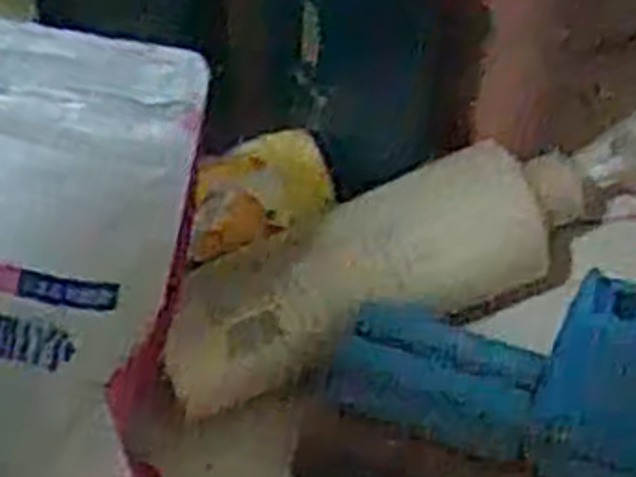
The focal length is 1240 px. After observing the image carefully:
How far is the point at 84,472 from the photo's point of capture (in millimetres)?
504

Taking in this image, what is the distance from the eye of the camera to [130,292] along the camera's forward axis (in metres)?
0.481

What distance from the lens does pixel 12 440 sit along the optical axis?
1.657 ft

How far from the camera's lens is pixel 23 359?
0.496 meters

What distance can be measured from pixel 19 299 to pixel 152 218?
0.204 ft

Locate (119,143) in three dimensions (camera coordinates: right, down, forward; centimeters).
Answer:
(-7.5, -3.6, 47.6)

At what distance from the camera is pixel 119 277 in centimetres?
48.1

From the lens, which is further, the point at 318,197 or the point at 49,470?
the point at 318,197

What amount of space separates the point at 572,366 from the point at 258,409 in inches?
5.32

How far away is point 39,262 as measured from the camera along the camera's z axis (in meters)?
0.485

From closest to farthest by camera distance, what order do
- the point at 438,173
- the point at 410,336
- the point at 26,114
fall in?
the point at 26,114, the point at 410,336, the point at 438,173

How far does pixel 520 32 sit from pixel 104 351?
27.2cm

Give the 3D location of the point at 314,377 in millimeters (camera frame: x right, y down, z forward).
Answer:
(-1, 60, 537)

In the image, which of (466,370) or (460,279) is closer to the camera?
(466,370)

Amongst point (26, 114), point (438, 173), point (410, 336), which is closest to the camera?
point (26, 114)

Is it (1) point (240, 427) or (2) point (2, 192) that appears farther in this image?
(1) point (240, 427)

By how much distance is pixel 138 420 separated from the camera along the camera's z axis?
1.791 feet

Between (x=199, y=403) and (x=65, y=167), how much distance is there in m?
0.126

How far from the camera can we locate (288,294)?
0.555 meters

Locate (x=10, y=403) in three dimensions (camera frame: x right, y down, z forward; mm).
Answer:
(-121, 65, 502)

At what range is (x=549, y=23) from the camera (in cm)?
61.7

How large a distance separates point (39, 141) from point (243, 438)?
0.157 m

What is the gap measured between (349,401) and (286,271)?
0.071 meters
